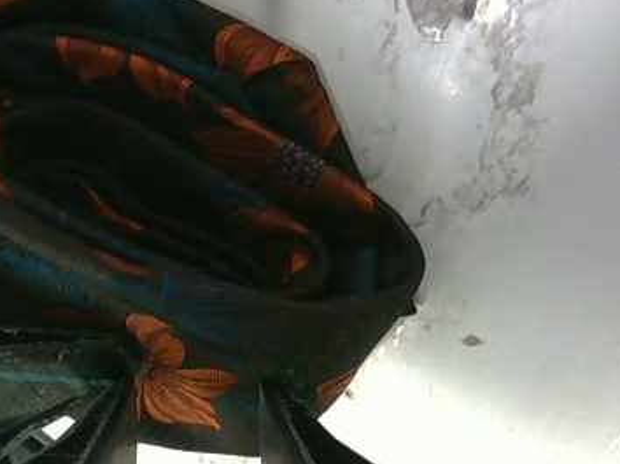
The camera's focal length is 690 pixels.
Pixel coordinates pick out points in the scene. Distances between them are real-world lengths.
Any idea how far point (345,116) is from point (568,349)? I'd say 60 mm.
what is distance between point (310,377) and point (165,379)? It comes to 31 mm.
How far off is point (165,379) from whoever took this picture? Looks like 138 mm.
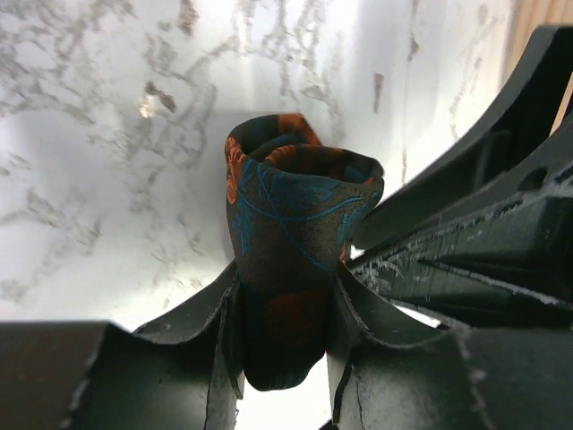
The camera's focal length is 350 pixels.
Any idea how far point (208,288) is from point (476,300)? I'd say 98 mm.
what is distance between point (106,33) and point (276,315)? It comes to 102 mm.
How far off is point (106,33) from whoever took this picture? Looks like 108 mm.
